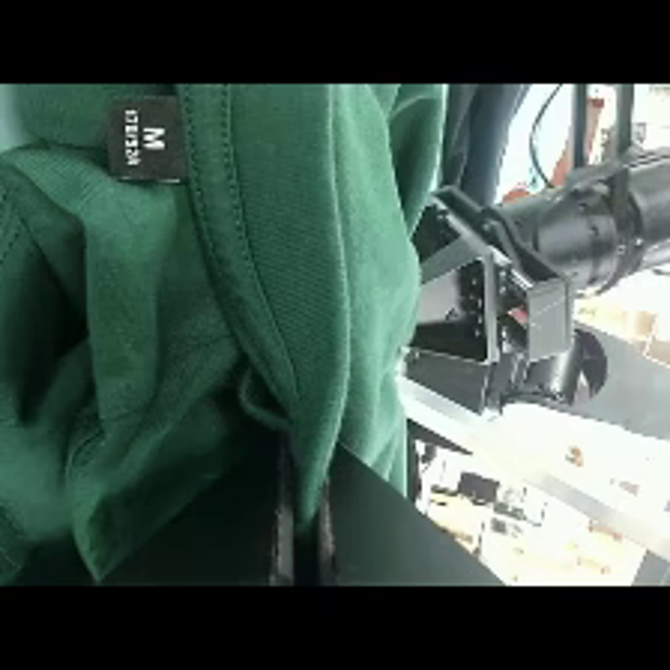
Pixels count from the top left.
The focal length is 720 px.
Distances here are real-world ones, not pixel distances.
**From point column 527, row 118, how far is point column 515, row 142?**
1.0 inches.

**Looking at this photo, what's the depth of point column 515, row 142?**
27.1 inches.

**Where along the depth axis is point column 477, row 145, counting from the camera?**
26.3 inches.

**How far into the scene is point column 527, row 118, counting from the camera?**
27.2 inches.

